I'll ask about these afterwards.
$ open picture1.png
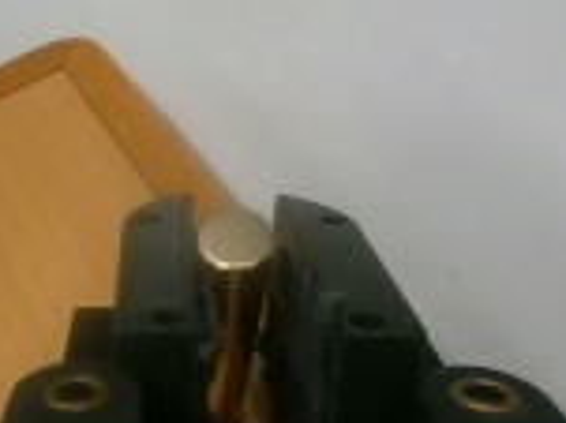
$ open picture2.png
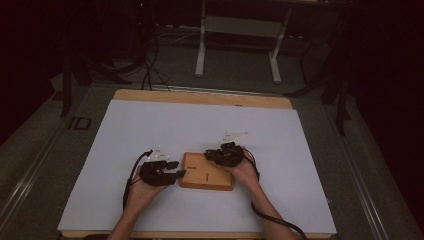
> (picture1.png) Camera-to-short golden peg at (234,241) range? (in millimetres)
I'd estimate 86 millimeters.
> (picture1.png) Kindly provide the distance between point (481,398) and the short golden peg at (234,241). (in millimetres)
About 29 millimeters.
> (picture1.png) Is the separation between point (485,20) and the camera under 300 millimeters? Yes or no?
yes
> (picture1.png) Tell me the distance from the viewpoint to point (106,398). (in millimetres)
65 millimeters from the camera.
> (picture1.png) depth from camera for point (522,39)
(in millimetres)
The depth is 179 millimeters.
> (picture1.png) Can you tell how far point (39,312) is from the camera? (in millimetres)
About 119 millimeters.
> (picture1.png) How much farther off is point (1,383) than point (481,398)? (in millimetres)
Depth difference is 39 millimeters.
